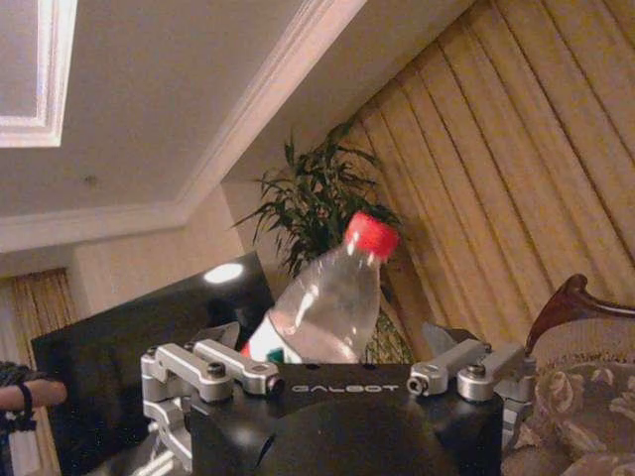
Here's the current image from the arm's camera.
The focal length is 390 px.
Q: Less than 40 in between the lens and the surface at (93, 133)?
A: No
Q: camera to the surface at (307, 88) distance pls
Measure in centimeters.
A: Close to 214.2 cm.
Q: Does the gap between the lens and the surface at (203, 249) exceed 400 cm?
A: No
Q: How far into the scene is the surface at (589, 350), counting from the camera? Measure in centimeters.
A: The camera is 134.2 cm from the surface at (589, 350).
